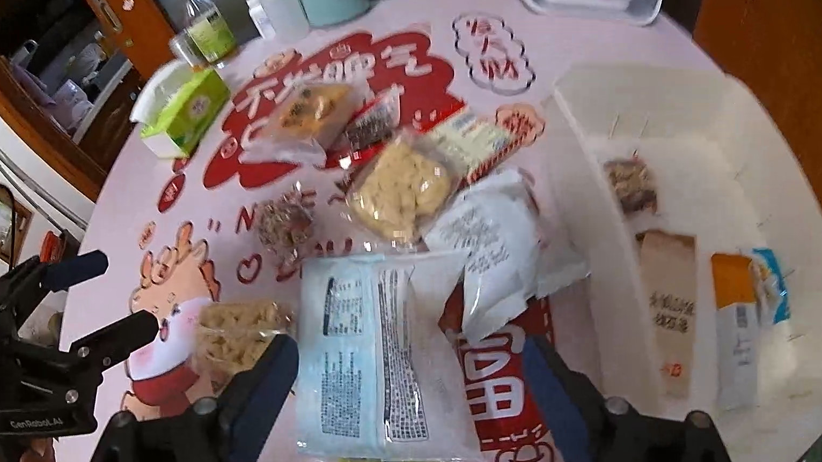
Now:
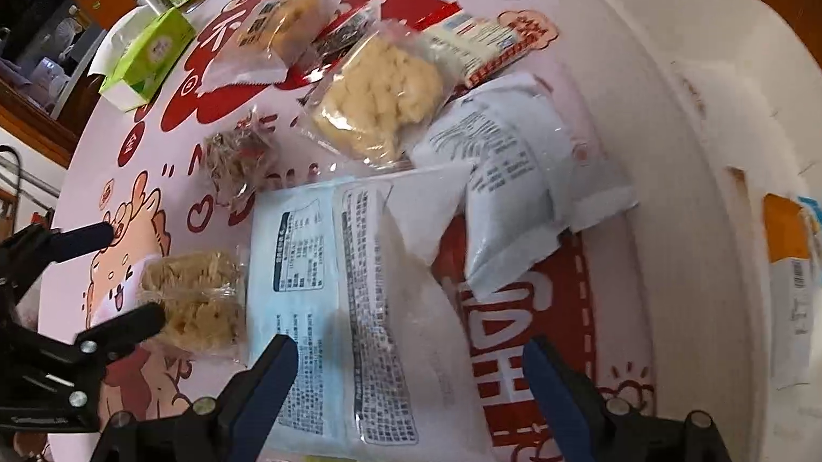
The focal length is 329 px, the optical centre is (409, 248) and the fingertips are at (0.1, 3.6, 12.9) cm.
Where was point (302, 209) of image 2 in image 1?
[345, 276]
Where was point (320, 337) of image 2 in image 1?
[359, 368]
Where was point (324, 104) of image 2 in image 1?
[362, 196]
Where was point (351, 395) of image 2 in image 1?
[381, 407]
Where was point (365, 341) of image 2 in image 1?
[394, 370]
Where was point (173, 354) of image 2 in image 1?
[220, 379]
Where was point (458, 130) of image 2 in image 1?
[460, 224]
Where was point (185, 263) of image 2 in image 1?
[243, 309]
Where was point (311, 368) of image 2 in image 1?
[351, 390]
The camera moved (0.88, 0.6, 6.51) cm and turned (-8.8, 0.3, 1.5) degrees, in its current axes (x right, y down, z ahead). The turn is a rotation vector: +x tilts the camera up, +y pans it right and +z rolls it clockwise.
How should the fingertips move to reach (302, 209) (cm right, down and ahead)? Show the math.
In image 1: (345, 276)
Lens distortion: too large to triangulate
Depth by eye ~ 16.0 cm
Right of the camera ~ -5.4 cm
Down from the camera ~ -2.0 cm
Offset = (right, down, depth) - fingertips = (-5.4, -2.0, 16.0) - (0.1, 3.6, 12.9) = (-5.5, -5.6, 3.1) cm
Between the fingers? no
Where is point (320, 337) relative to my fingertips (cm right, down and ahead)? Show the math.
In image 1: (359, 368)
Lens distortion: small
With the camera's turn undone = (359, 368) rotated by (8.8, -0.3, -1.5) degrees = (362, 315)
Shift in x = 362 - 320 = 42 px
Pixels from centre = 362 - 409 = -47 px
Depth = (focal length * move right - pixels from centre * move ahead) / shift = (329 * 0.88 - (-47) * 6.51) / 42 = (289.52 - (-305.97)) / 42 = 595.49 / 42 = 14.2 cm
Right of the camera ~ -4.1 cm
Down from the camera ~ 4.0 cm
Offset = (right, down, depth) - fingertips = (-4.1, 4.0, 14.2) - (0.1, 3.6, 12.9) = (-4.2, 0.4, 1.3) cm
Between the fingers? maybe
